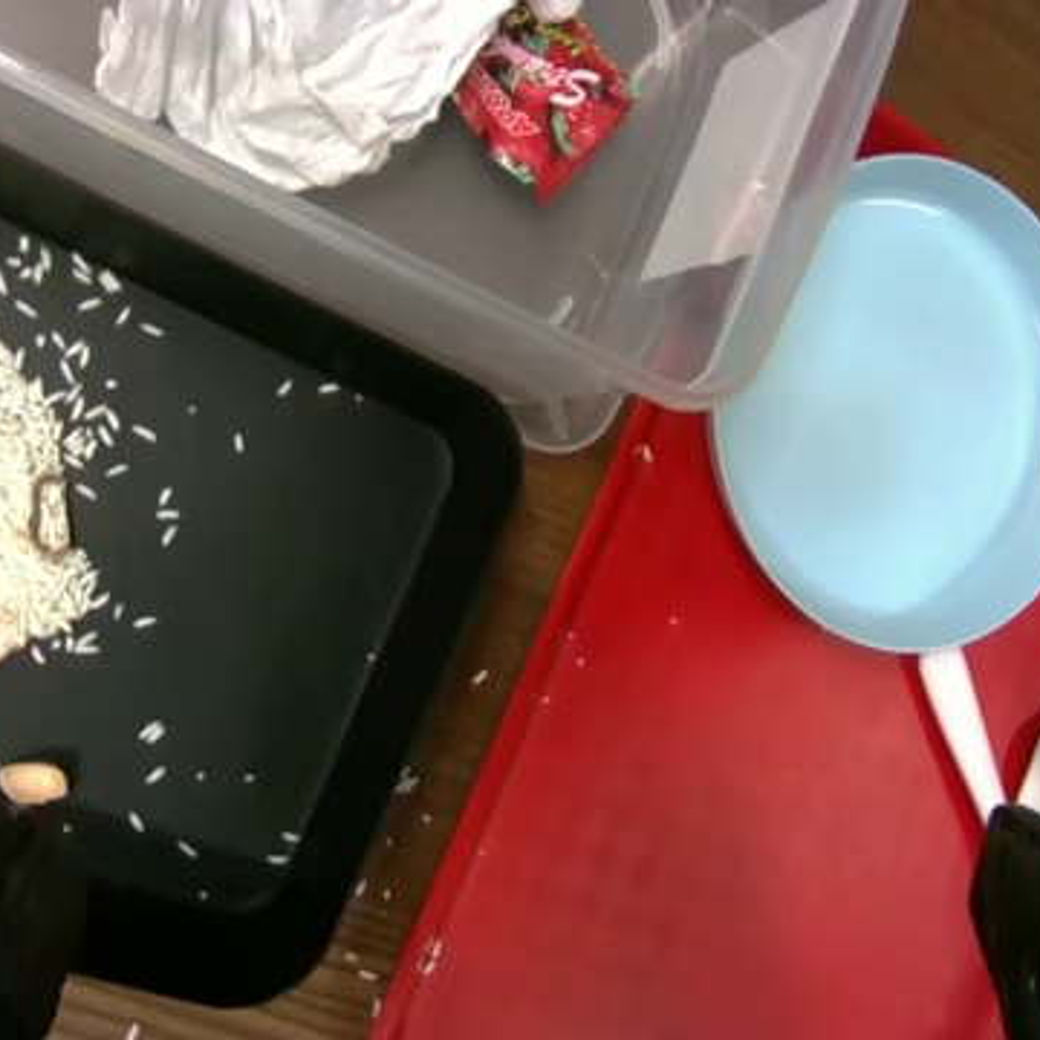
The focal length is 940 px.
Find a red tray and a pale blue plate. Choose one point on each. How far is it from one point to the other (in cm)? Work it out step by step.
Red tray: at (703, 885), depth ≈ 34.7 cm
Pale blue plate: at (908, 443), depth ≈ 36.9 cm
Gap across the image ≈ 18.6 cm
Depth gap = 36.9 - 34.7 = 2.2 cm
Straight-line distance = √(gap across the image² + depth gap²) = √(18.6² + 2.2²) = 18.7 cm
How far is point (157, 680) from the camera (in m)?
0.28
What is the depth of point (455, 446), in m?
0.30
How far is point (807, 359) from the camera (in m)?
0.35
